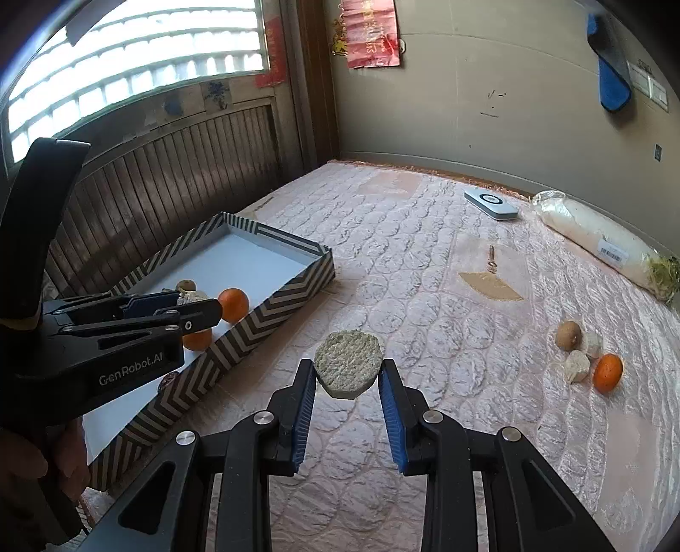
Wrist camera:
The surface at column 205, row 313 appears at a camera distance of 156 mm.
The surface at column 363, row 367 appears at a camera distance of 112 mm.
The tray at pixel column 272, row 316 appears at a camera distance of 215 mm.
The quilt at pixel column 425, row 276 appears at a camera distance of 262 mm.
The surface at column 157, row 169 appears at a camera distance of 352 mm.
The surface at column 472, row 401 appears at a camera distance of 163 mm.
